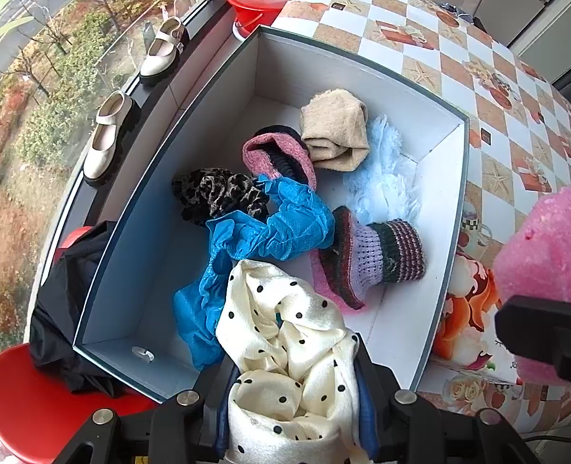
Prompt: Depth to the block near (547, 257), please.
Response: The camera is 0.054 meters from the block near (547, 257).

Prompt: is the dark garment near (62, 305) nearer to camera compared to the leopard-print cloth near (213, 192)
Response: No

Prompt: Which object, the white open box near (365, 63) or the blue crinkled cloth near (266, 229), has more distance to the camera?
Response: That's the white open box.

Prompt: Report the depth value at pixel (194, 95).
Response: That's 0.935 meters.

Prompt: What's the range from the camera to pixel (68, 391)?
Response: It's 0.336 meters away.

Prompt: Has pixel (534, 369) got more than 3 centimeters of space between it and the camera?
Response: Yes

